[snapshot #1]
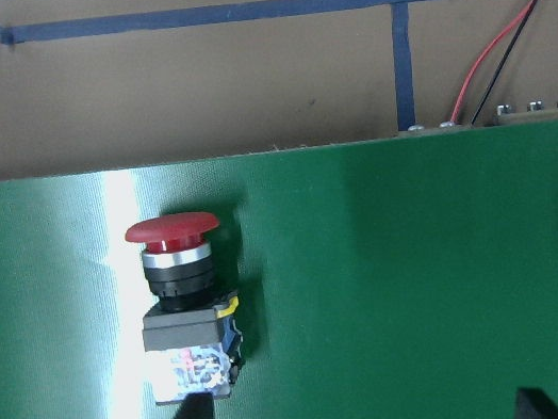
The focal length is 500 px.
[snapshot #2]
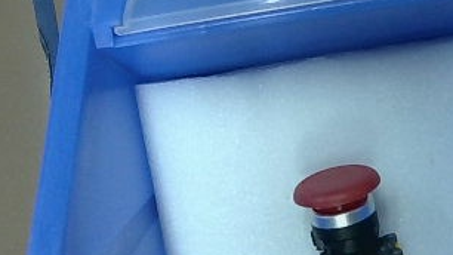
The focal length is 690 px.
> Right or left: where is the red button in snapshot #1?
left
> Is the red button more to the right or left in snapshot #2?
right
